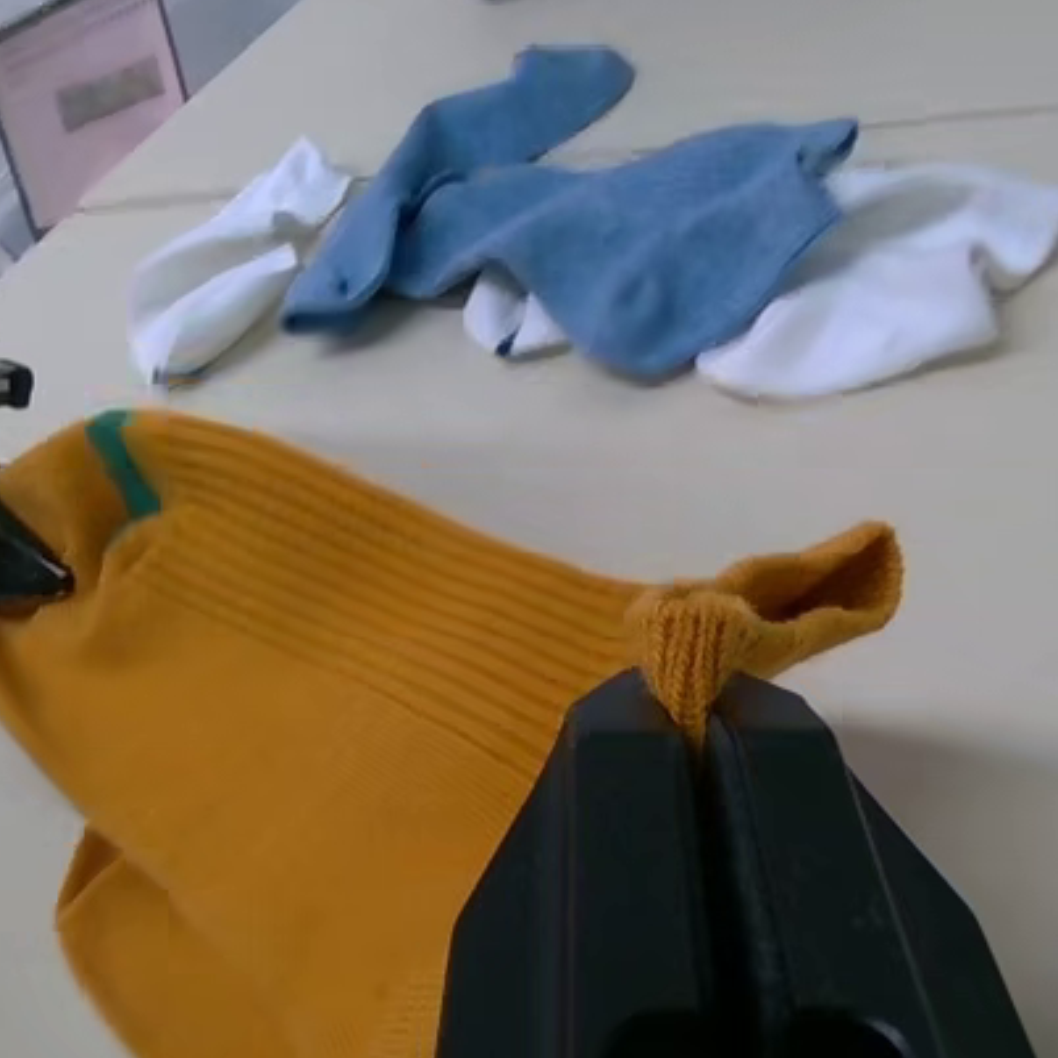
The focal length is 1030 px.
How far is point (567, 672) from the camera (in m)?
0.137
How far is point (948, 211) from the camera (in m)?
0.262
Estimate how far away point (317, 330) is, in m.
0.376
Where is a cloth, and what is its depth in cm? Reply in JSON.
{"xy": [217, 280], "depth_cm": 43.1}
